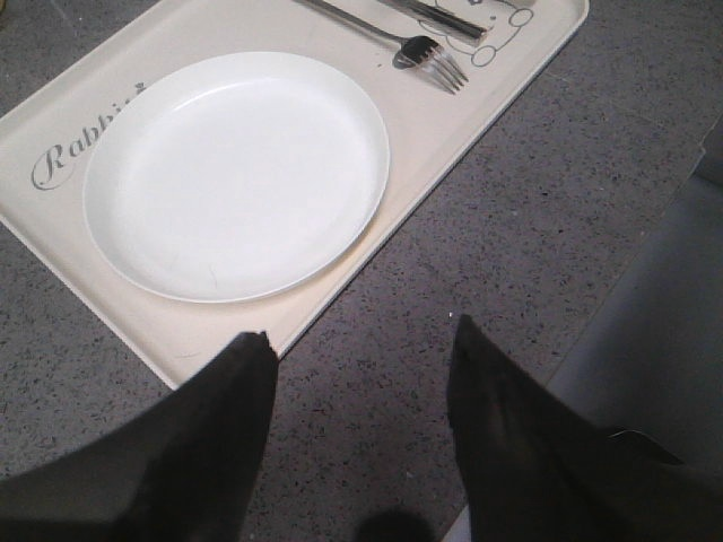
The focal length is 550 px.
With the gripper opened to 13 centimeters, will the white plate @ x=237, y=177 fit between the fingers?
no
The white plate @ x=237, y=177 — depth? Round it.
35 centimeters
